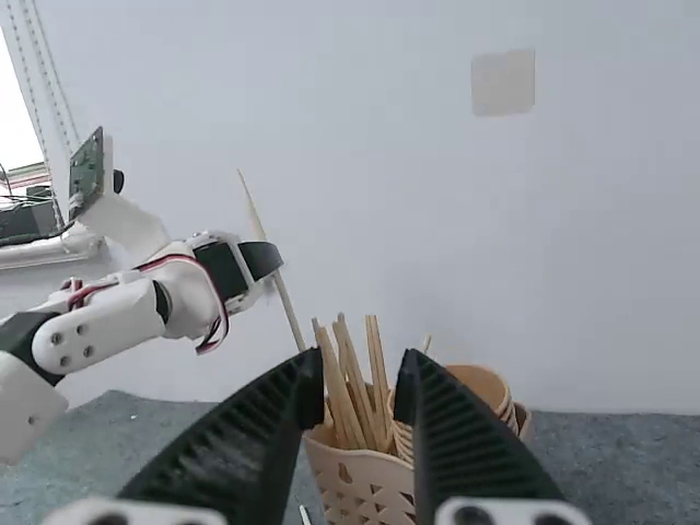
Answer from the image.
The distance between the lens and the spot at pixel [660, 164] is 44.7 cm.
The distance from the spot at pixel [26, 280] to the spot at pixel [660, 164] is 90.0 cm.
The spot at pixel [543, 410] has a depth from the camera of 56.5 cm.
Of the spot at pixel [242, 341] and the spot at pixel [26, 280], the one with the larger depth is the spot at pixel [26, 280].
